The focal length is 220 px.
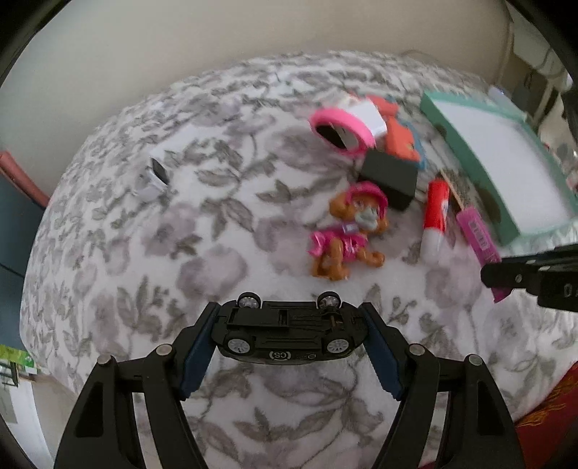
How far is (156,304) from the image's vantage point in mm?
171

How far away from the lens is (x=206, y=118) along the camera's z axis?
26.0cm

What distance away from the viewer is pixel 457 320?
131mm

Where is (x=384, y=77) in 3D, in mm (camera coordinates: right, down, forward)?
(170, -301, 278)

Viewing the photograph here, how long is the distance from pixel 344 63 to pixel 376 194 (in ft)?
1.201

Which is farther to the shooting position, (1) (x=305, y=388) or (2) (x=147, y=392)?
(1) (x=305, y=388)

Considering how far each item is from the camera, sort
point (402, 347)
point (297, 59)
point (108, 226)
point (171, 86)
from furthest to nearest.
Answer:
point (171, 86) → point (297, 59) → point (108, 226) → point (402, 347)

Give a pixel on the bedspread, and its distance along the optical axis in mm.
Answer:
[151, 260], 191 mm

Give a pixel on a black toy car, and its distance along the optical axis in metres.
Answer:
(289, 333), 0.095 metres

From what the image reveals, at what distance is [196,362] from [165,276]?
13.3 cm

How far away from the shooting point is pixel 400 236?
0.168 metres

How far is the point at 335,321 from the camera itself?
102 mm

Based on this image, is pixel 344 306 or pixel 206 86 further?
pixel 206 86

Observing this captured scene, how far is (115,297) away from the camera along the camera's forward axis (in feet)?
0.593

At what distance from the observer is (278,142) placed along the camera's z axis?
230mm

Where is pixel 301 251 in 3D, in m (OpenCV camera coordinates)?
(0.011, 0.003, 0.174)

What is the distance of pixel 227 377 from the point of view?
0.462 feet

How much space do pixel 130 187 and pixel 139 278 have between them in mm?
149

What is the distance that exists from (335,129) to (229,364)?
230 mm
